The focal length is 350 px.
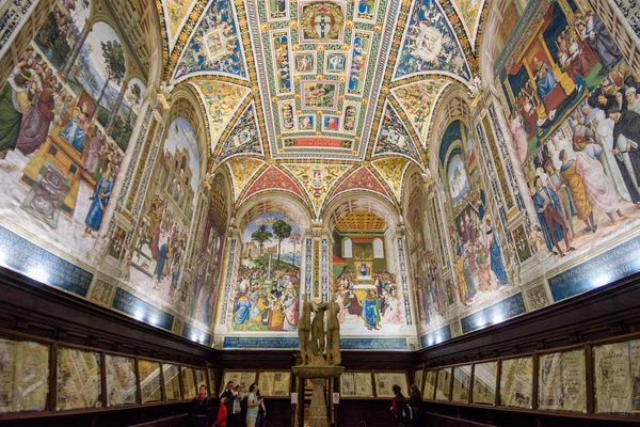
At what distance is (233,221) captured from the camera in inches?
643

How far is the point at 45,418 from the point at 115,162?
16.3ft

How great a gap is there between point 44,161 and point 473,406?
29.5 feet

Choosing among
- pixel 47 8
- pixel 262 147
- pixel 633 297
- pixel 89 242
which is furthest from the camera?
pixel 262 147

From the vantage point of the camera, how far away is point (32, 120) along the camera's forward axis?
5.36 metres

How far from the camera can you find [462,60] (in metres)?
9.71

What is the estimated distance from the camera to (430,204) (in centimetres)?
1282

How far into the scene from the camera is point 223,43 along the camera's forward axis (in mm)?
10562

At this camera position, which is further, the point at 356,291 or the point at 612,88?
the point at 356,291

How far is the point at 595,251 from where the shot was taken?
5406 mm

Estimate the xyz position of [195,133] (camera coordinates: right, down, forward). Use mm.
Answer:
(-4269, -2730, 12148)

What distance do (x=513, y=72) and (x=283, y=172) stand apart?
1047 cm

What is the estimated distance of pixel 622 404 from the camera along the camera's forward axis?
3889 millimetres

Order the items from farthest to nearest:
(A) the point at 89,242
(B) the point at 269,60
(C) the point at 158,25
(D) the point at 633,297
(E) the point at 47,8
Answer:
(B) the point at 269,60 > (C) the point at 158,25 > (A) the point at 89,242 > (E) the point at 47,8 > (D) the point at 633,297

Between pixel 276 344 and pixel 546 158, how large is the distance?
1142cm

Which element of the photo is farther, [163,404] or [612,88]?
[163,404]

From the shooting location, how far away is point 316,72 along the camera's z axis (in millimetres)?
12234

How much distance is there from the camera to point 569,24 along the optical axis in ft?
20.0

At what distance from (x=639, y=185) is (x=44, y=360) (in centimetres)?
820

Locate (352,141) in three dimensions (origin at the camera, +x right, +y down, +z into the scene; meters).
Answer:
(1.38, -3.04, 14.95)

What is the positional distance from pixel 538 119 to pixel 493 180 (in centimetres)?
174

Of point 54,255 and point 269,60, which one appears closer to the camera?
point 54,255

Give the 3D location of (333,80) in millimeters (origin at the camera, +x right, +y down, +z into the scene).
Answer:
(472, -4700, 12516)
